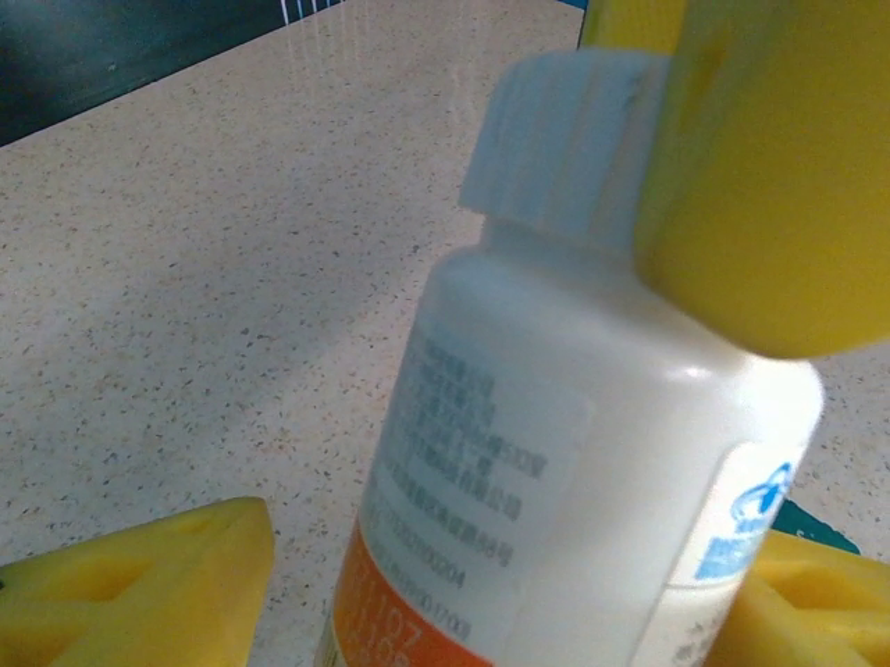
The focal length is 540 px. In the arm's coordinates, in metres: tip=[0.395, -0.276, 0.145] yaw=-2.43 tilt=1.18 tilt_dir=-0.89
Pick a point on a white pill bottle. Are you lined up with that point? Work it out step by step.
White pill bottle: pixel (584, 459)
Spot straight below the gripper: (452, 531)
Gap right in the picture ≈ 0.007 m
Gap up in the picture ≈ -0.014 m, ignoring height (the point only appears above the landing spot because of the viewpoint)
Picture right, in the arm's axes = (cos(yaw), sin(yaw)) = (cos(-2.43), sin(-2.43)) = (-0.757, -0.653)
Picture up, in the arm's axes = (-sin(yaw), cos(yaw)) = (0.653, -0.757)
Move = gap right · picture right + gap up · picture up = 0.007 · (-0.757, -0.653) + (-0.014) · (0.653, -0.757) = (-0.014, 0.006) m
Target = tip + move = (0.395, -0.276) + (-0.014, 0.006) = (0.381, -0.270) m
Length of the move = √((-0.014)² + 0.006²) = 0.015 m
Lined up (within 0.02 m)? 0.015 < 0.02, so yes
